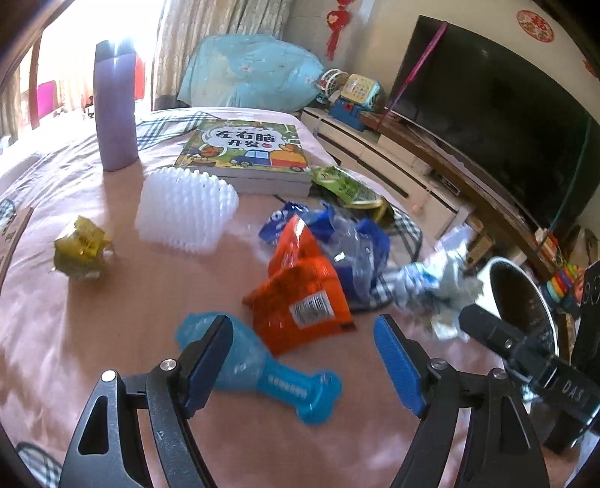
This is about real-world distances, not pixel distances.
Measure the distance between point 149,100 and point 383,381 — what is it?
8.186 ft

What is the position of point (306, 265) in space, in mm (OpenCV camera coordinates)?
(2, 5, 138)

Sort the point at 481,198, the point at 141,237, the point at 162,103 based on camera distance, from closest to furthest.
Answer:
the point at 141,237, the point at 481,198, the point at 162,103

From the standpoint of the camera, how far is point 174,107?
1.467 meters

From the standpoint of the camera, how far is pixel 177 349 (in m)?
0.131

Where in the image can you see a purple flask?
(114,109)

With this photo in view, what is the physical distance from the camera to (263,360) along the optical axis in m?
0.125

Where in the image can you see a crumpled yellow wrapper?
(80,249)

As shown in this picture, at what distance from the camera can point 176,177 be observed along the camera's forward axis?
6.36 inches

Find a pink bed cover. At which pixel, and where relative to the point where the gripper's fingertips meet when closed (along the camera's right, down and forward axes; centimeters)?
(113, 299), offset (-14.9, -0.1, 0.6)

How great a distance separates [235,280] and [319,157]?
0.871 ft

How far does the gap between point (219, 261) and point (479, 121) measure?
48.66 inches

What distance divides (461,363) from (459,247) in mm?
110

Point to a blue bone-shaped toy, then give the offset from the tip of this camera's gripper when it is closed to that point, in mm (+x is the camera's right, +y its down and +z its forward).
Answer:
(269, 372), offset (-19, 32, -7)

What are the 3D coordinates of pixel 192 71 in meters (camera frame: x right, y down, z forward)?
(-0.865, -1.466, 1.235)

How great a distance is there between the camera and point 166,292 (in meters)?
0.156

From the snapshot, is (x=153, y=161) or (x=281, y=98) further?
(x=281, y=98)

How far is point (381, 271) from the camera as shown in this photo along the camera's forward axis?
175 mm

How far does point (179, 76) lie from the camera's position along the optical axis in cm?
128.2

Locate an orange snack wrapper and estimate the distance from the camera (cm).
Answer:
(300, 296), 13.6 cm

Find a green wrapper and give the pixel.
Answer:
[345,186]

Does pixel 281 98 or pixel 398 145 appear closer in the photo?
pixel 398 145

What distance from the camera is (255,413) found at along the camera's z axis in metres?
0.118
